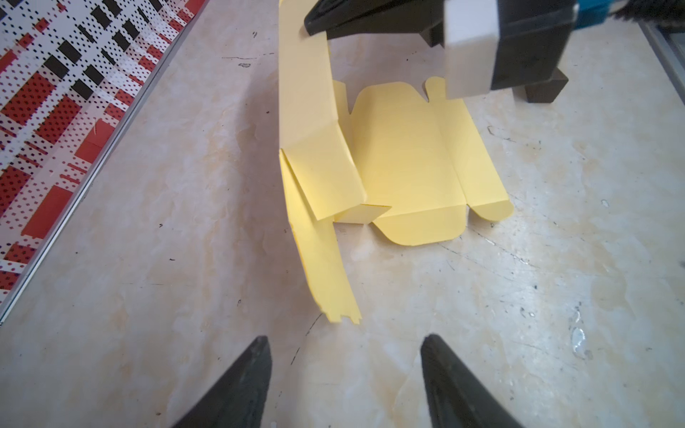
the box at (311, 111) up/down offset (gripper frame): Up 7.4 cm.
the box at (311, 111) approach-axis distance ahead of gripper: 8.8 cm.
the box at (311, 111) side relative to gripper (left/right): Left.
